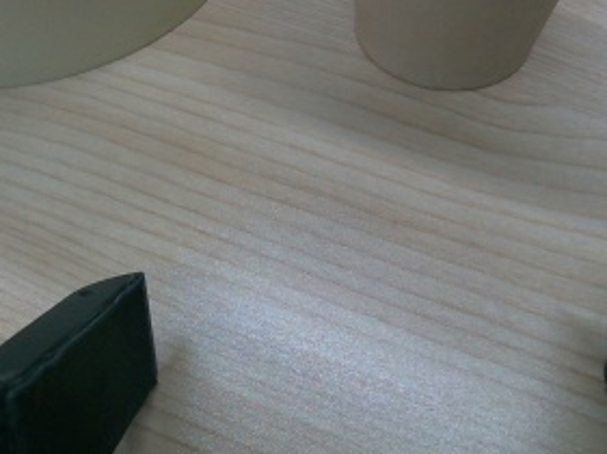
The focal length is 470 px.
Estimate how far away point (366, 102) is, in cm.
13.2
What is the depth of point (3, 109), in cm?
13.2
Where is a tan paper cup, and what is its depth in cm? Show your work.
Location: (448, 44)
Endpoints: (361, 44), (532, 44)
Span in the image = 532 - 361 = 171 px
Physical span: about 4.7 cm
Distance from the camera = focal length * physical span / span in the image = 470 * 4.7 / 171 = 12.9 cm
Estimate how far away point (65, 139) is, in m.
0.13
